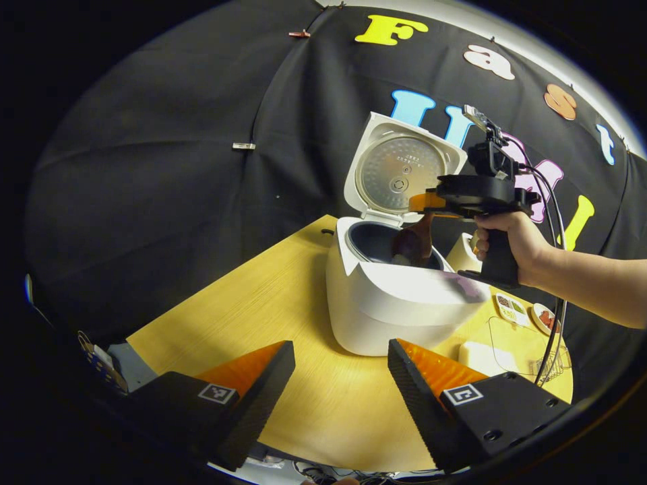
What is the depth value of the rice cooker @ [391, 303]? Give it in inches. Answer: Around 8.8 inches.
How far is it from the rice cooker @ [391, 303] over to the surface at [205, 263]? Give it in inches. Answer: It's about 33.6 inches.
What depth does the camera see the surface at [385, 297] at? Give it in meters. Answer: Estimated at 0.221 meters.
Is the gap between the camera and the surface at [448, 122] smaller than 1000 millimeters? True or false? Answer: true
